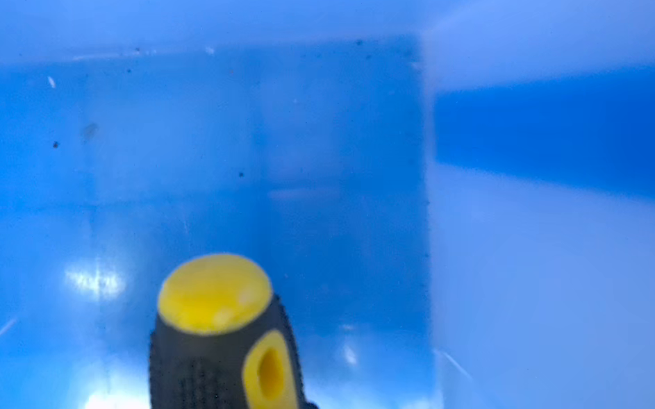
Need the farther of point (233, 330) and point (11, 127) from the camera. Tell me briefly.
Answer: Of point (233, 330) and point (11, 127), the camera is farther from point (11, 127).
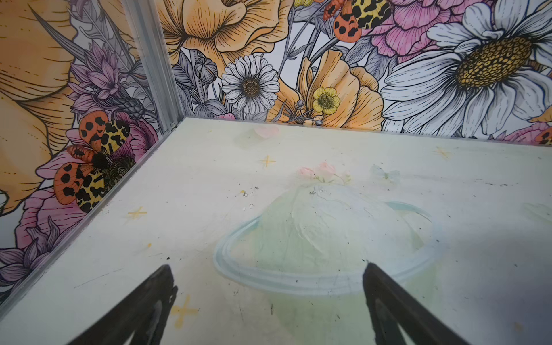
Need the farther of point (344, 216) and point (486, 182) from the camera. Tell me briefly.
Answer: Of point (344, 216) and point (486, 182), the camera is farther from point (486, 182).
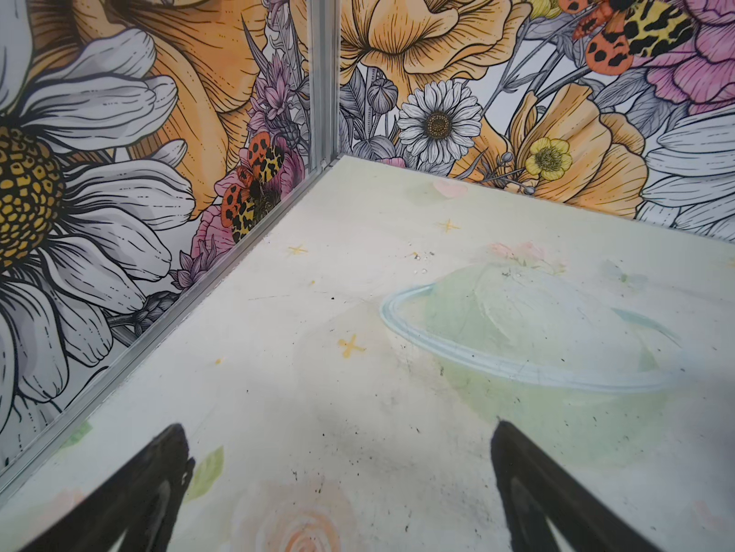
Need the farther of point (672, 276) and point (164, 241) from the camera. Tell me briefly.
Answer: Of point (672, 276) and point (164, 241), the camera is farther from point (672, 276).
